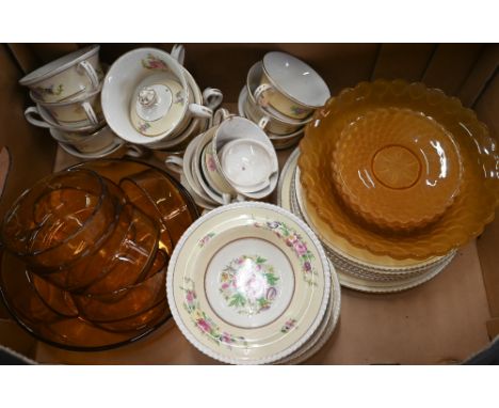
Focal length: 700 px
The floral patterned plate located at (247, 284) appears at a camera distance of 74.7 cm.
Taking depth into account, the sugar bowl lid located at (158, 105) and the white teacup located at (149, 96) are 1.7 cm apart.
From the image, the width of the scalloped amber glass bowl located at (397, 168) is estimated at 14.3 cm.
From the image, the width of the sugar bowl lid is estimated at 7.4 cm.
